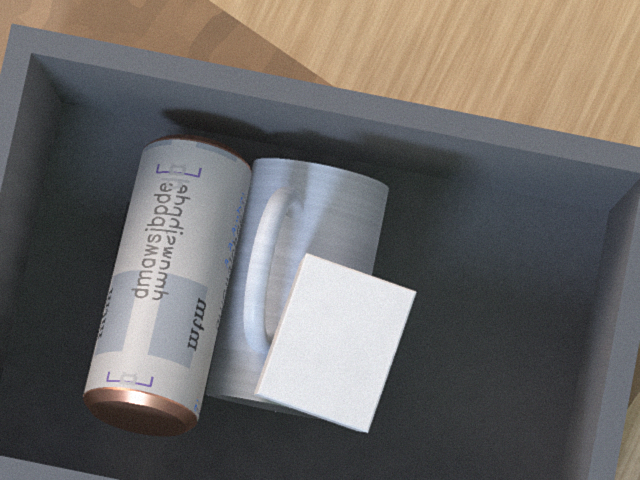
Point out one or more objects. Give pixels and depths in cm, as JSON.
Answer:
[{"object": "box", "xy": [335, 343], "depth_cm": 94.1}]

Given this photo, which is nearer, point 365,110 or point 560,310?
point 365,110

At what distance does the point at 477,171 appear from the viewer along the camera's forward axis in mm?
1046

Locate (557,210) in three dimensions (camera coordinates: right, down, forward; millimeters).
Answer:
(118, -15, 1083)

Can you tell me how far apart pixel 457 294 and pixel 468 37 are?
130mm

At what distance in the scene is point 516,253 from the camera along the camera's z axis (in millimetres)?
1080

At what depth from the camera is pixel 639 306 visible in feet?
3.148

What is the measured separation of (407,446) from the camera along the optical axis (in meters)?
1.068

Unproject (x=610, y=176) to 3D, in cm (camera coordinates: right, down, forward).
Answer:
(13.1, -2.9, 99.0)

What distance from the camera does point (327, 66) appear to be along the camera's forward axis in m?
1.097

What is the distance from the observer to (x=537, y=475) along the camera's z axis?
1.066m

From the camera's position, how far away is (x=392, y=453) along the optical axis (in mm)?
1068

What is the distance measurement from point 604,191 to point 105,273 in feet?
0.813

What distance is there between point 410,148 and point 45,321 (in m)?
0.203

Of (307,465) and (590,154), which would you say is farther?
(307,465)

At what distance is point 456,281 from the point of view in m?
1.079

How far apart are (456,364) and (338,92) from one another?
0.566ft
